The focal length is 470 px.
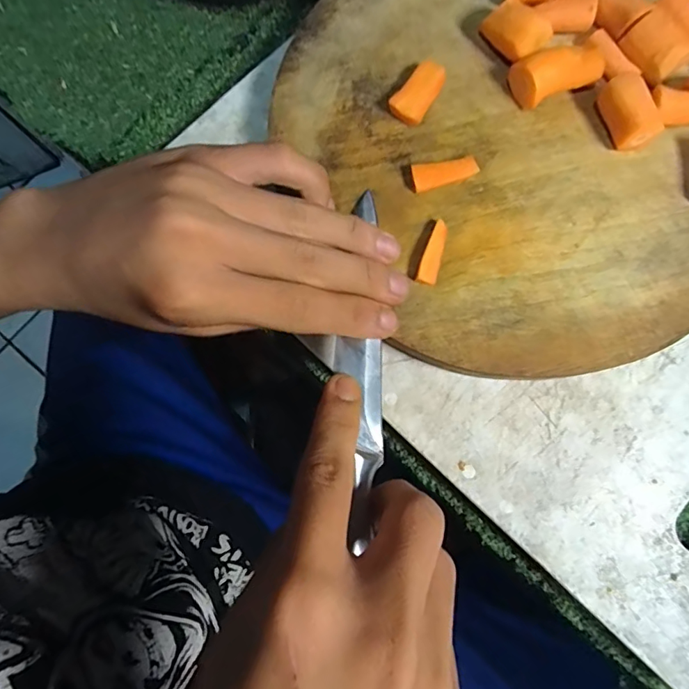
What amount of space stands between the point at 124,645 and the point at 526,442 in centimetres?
22.3

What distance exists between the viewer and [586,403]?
0.218 meters

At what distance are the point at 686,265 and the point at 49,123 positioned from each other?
33.3cm

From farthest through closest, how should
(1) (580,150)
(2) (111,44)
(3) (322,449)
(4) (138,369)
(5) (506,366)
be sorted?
1. (4) (138,369)
2. (2) (111,44)
3. (1) (580,150)
4. (5) (506,366)
5. (3) (322,449)

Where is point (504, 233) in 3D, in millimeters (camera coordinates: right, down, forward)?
(73, -51, 216)

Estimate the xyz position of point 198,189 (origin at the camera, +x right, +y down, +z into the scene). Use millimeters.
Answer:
(-50, -53, 163)

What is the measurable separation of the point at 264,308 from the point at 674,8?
23.5 cm

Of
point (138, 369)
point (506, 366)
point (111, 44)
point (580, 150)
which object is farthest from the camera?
point (138, 369)

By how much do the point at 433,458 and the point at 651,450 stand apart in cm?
9.8

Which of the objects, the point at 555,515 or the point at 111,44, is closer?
the point at 555,515

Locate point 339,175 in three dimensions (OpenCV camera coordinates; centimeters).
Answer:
(-0.2, -7.9, 22.2)

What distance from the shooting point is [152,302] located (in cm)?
15.7

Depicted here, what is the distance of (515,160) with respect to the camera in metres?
0.223

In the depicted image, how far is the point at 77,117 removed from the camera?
0.264 metres

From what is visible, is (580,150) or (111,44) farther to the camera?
(111,44)

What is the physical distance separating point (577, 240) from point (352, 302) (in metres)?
0.111

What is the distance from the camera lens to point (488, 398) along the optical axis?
21.8 centimetres

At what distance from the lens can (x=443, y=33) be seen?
0.239 metres

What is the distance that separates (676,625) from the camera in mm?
199

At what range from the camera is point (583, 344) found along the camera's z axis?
20.5 cm

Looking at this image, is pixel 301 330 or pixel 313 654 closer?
pixel 313 654

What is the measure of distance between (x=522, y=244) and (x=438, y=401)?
0.081 metres

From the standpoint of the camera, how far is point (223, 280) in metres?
0.160
